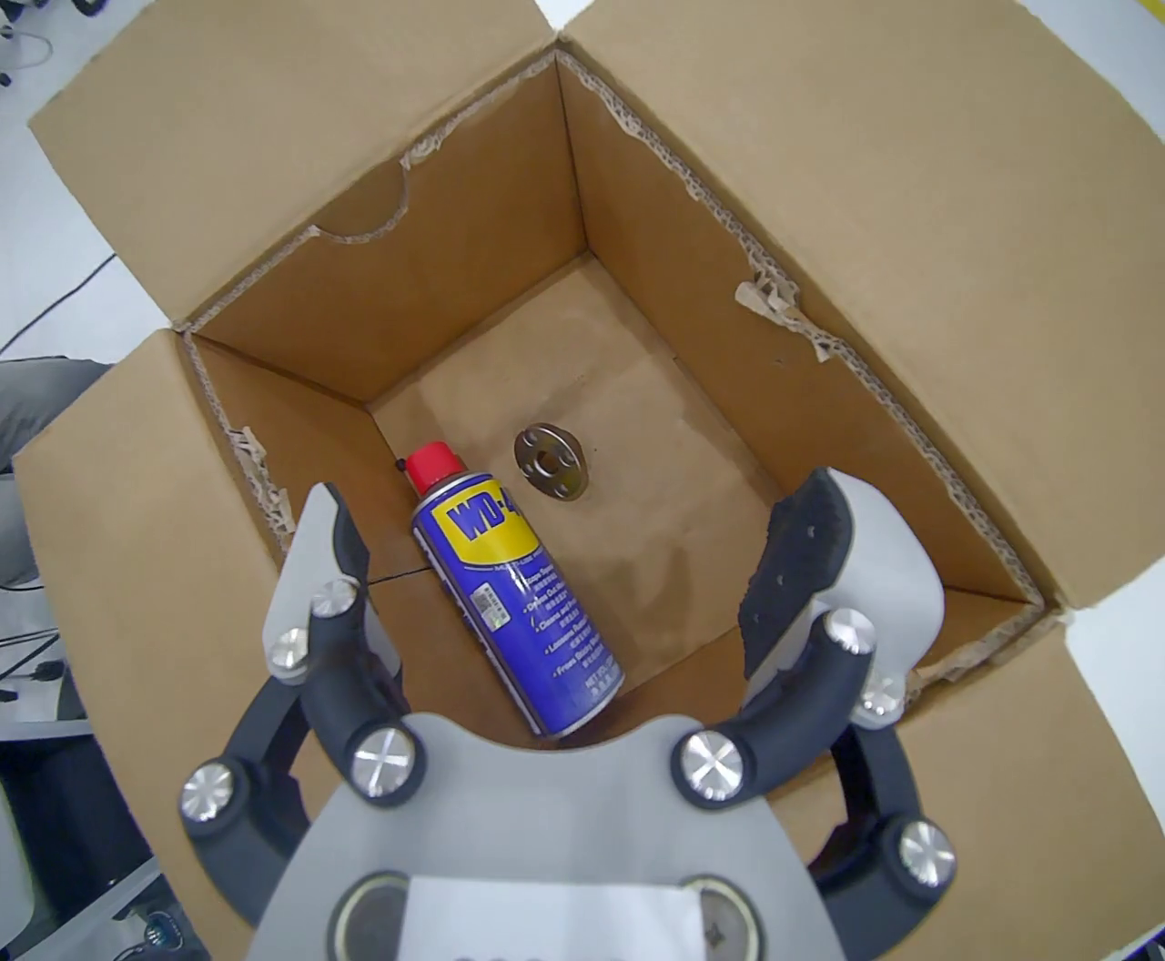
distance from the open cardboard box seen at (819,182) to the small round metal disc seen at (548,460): 0.208 metres
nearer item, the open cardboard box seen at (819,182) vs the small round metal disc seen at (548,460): the open cardboard box
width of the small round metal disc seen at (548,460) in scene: 0.059 metres
